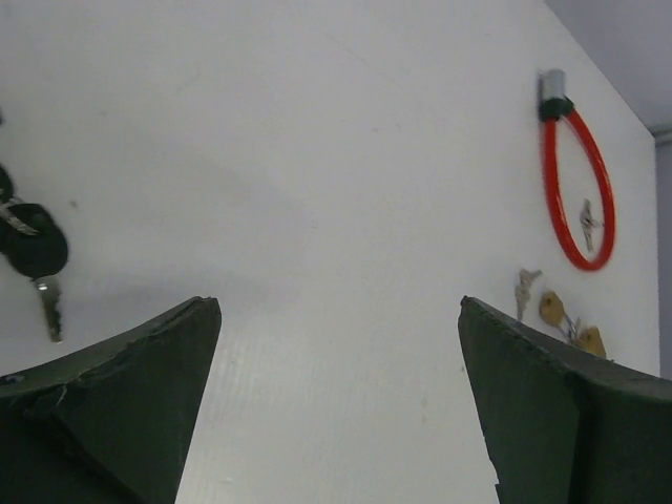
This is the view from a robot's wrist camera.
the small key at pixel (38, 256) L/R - Left.
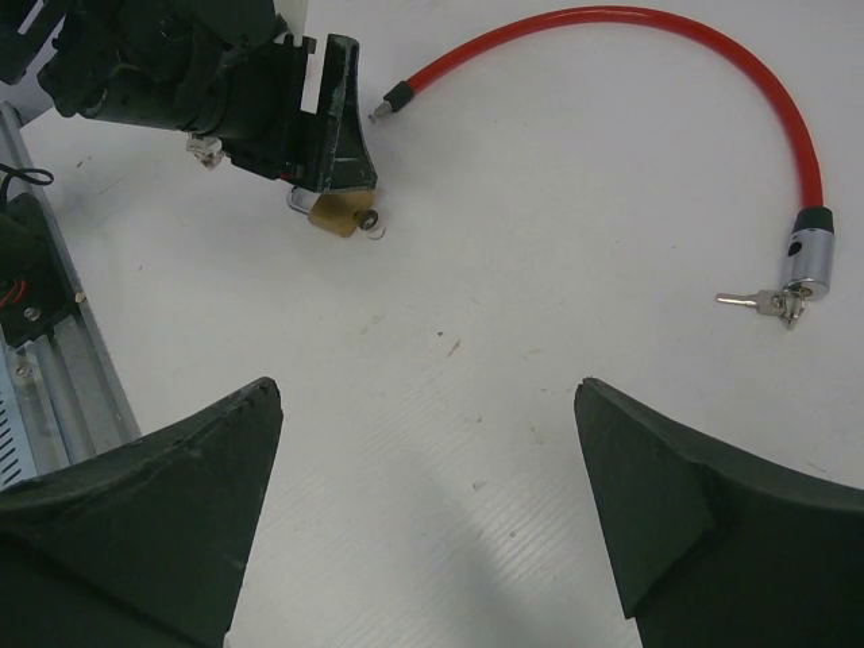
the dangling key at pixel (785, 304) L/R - Right.
